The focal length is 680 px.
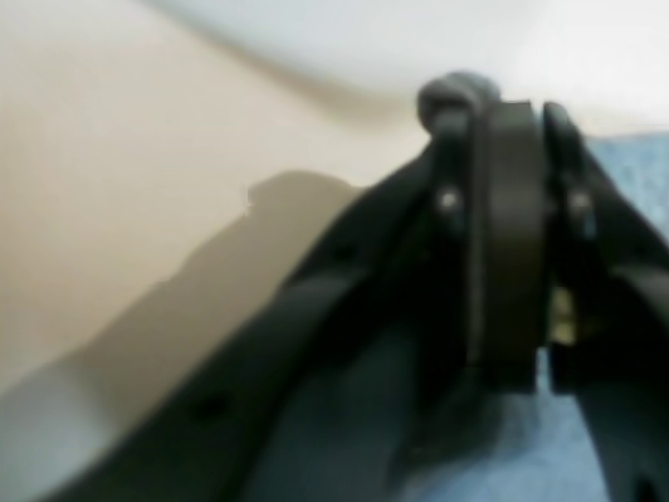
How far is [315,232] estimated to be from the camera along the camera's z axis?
0.17 metres

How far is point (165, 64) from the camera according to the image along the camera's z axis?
0.17 m

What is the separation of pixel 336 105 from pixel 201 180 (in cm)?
3.5

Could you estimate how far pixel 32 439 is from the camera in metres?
0.16

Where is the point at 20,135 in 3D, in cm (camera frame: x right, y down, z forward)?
(-6.6, -2.6, 16.6)

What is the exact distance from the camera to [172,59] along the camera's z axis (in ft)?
0.55

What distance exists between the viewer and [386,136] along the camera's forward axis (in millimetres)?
169

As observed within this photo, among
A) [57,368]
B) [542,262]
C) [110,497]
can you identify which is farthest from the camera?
[57,368]

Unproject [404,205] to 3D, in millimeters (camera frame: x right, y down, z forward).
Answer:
(10, -6, 96)

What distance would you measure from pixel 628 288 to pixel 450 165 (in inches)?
1.40

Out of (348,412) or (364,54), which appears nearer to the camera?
(348,412)

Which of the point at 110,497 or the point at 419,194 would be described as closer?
the point at 110,497

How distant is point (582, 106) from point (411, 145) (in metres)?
0.05

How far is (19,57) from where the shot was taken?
0.550 ft

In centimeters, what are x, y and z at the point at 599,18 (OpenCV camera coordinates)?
(7.2, -6.4, 17.4)

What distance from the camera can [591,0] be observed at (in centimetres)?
17.4

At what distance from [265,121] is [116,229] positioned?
0.04 meters

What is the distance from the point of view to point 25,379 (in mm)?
163

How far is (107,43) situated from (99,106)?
15 mm

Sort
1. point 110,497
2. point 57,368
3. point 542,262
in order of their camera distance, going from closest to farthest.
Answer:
1. point 110,497
2. point 542,262
3. point 57,368

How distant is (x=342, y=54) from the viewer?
6.71 inches

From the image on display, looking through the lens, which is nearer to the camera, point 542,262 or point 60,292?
point 542,262
